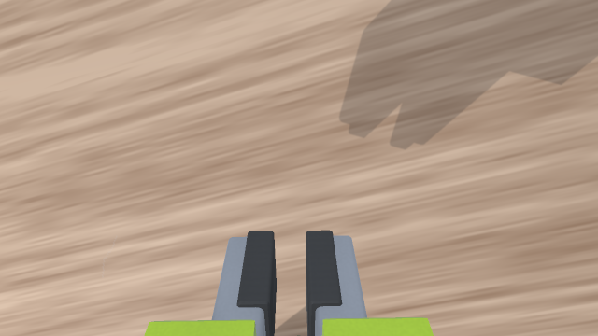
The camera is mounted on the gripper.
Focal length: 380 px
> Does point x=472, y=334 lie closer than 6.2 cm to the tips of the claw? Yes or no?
No.
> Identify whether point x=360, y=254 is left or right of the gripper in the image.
right
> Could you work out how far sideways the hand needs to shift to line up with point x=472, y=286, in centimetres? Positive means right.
+6.9
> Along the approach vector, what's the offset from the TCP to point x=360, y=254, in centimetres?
2.4
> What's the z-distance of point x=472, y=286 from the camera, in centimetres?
14.5
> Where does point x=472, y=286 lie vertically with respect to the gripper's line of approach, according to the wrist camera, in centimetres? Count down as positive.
+2.9
